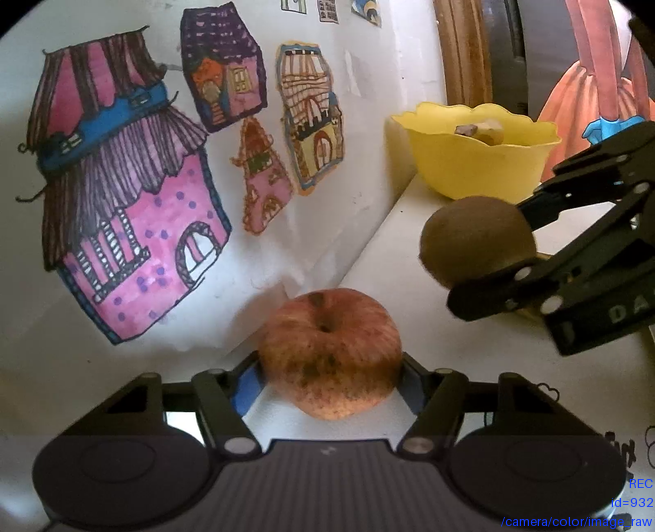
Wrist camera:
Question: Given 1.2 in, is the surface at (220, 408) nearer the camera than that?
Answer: Nope

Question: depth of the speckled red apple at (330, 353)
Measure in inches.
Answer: 4.5 in

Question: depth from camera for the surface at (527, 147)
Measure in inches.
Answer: 9.0 in

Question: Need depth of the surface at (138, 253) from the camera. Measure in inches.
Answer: 3.6 in

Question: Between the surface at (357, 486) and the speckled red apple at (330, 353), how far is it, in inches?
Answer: 2.8 in

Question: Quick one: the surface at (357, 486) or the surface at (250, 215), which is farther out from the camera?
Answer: The surface at (250, 215)

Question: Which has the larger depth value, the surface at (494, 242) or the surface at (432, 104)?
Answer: The surface at (432, 104)

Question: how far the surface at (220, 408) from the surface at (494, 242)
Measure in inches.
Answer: 5.1 in

